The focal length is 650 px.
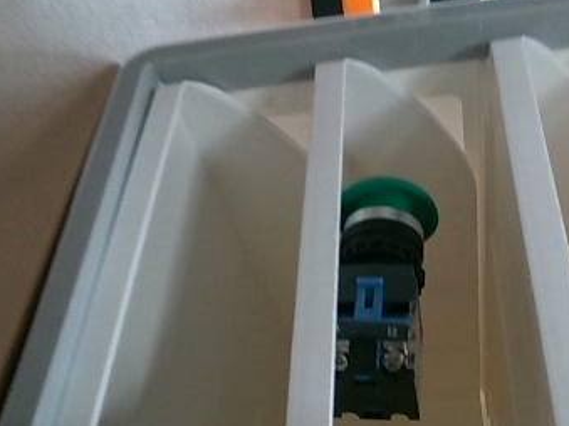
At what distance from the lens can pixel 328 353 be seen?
174mm

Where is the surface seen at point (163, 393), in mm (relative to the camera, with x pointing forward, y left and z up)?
(219, 40, -61)

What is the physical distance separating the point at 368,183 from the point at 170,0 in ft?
0.53

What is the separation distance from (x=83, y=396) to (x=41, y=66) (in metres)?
0.11

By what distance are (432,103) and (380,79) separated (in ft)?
0.08

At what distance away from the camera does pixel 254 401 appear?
0.30 meters

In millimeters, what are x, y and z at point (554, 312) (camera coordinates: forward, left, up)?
(165, -71, -26)

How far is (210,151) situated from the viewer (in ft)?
0.89

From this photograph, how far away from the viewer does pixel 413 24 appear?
24.6 centimetres

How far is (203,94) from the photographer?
10.37 inches

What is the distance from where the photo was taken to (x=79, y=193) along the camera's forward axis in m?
0.23

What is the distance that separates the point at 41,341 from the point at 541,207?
0.15 metres

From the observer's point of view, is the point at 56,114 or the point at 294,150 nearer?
the point at 56,114

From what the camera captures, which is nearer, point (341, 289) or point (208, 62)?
point (341, 289)

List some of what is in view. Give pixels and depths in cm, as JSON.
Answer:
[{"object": "green-capped button", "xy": [383, 299], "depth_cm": 19.4}]

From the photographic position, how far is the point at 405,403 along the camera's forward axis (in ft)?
0.62

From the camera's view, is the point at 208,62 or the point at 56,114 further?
the point at 208,62

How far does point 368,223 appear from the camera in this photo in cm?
21.8
